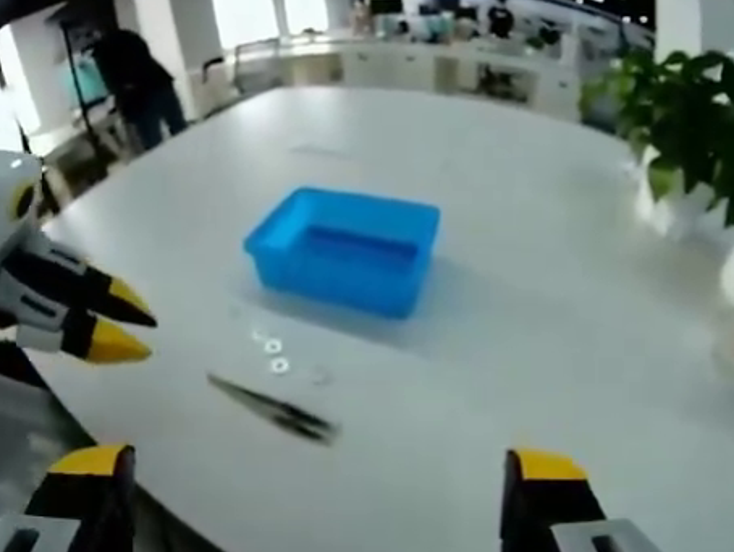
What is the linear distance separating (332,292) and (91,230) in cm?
48.5

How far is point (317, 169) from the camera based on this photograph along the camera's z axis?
0.552 m

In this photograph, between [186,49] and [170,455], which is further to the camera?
[186,49]

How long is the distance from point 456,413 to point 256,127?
0.786m

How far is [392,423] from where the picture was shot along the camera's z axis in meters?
0.238

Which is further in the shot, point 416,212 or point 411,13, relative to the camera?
point 411,13

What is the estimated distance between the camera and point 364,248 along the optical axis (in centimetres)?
38.5

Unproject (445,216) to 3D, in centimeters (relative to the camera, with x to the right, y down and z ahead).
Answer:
(10.5, -7.8, 43.9)

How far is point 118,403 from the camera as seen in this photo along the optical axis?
23.4cm

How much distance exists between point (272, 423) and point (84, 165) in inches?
99.58

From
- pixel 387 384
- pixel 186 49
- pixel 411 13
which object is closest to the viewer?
pixel 387 384

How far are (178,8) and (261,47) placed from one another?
151.6 cm

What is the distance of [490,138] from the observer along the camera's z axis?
66.6cm

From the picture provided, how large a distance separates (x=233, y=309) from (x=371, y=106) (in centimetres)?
74.2

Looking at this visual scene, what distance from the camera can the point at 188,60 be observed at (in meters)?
2.813

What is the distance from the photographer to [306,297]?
334mm

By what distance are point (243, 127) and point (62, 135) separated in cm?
197.1

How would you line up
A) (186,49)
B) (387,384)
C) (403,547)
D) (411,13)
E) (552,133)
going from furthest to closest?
1. (411,13)
2. (186,49)
3. (552,133)
4. (387,384)
5. (403,547)

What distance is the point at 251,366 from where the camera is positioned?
0.273 meters

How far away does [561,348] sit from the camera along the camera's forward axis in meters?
0.281

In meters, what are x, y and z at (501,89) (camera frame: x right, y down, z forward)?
(1.911, -2.482, 3.889)

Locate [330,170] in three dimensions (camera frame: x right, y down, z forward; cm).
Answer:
(-5.7, -17.4, 54.6)

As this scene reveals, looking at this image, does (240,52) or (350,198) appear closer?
(350,198)
